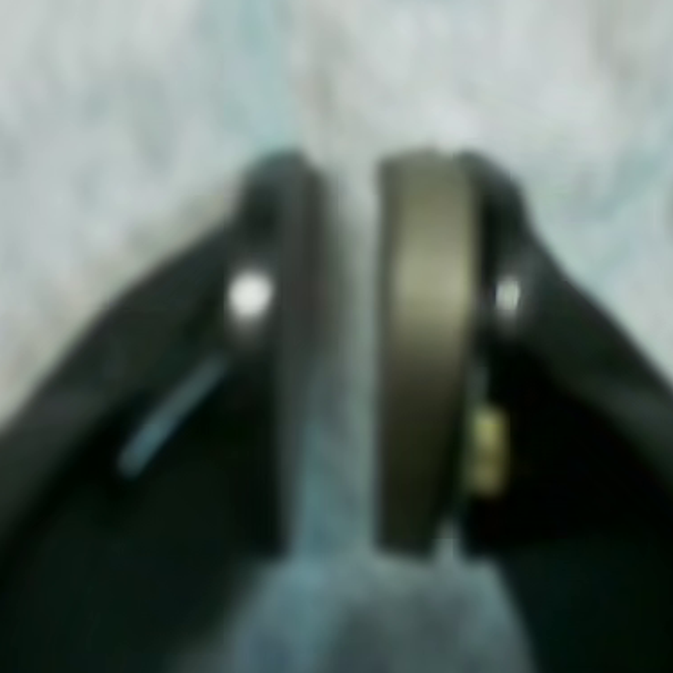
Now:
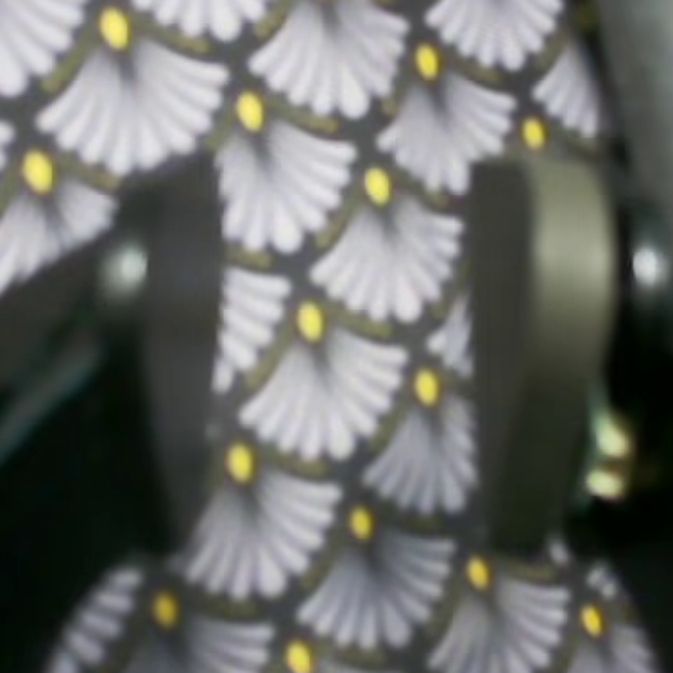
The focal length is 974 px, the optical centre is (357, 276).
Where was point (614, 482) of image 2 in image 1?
on the gripper
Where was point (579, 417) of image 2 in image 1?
moved
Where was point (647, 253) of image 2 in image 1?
moved
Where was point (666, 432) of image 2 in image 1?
on the gripper
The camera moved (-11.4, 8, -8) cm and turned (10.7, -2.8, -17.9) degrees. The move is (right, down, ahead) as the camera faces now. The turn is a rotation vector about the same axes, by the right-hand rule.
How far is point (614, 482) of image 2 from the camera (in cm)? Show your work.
In image 1: it moves with the camera, so can't triangulate
Depth by eye ≈ 9.5 cm
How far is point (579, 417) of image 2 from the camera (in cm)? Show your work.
In image 1: it moved, so can't triangulate
Depth by eye ≈ 9.1 cm
